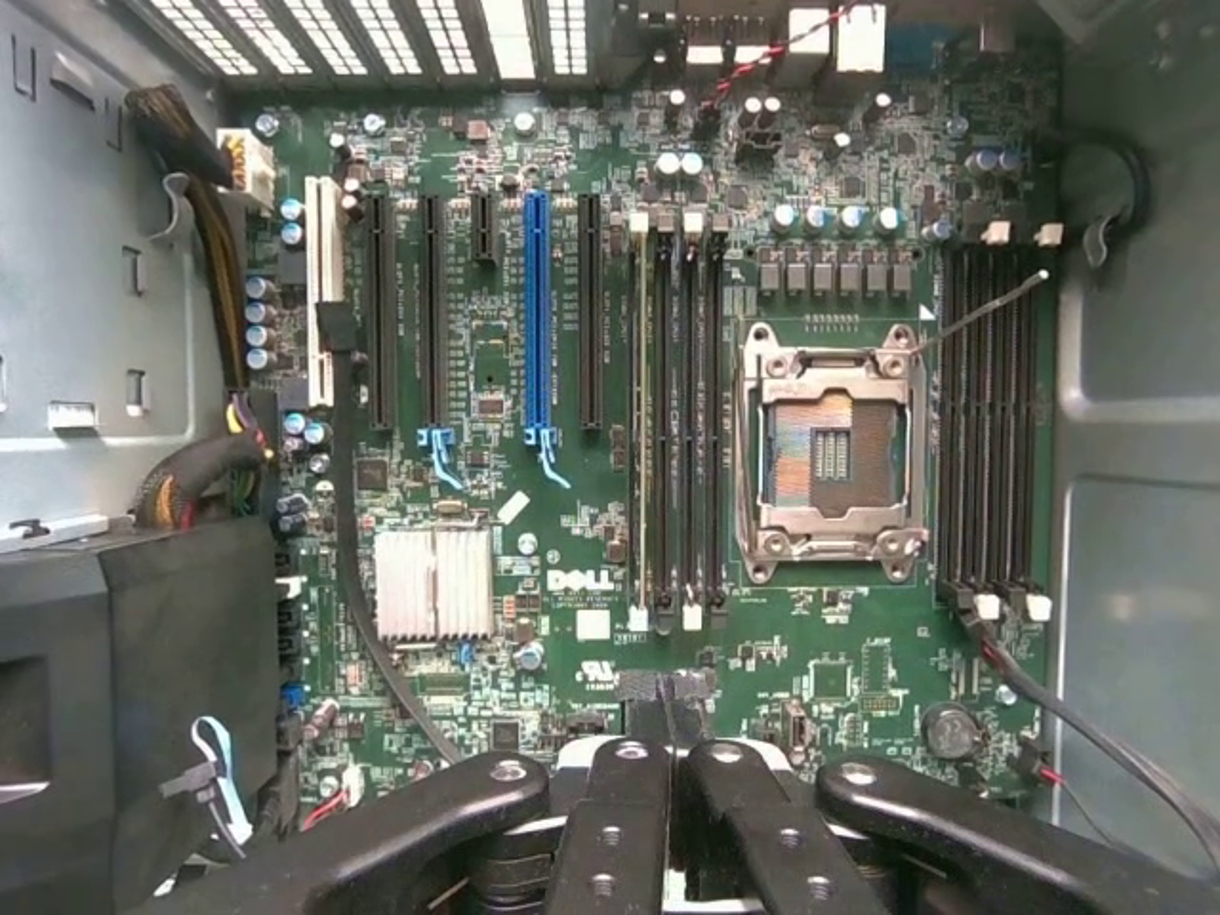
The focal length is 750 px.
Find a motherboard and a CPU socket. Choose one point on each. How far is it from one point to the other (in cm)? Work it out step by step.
Motherboard: pixel (679, 448), depth ≈ 29.7 cm
CPU socket: pixel (832, 420), depth ≈ 29.7 cm
Gap across the image ≈ 6.1 cm
Depth gap = 29.7 - 29.7 = 0.0 cm
Distance = √(gap across the image² + depth gap²) = √(6.1² + 0.0²) = 6.1 cm
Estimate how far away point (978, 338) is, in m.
0.296
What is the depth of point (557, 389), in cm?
29.8
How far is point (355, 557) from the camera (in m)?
0.298
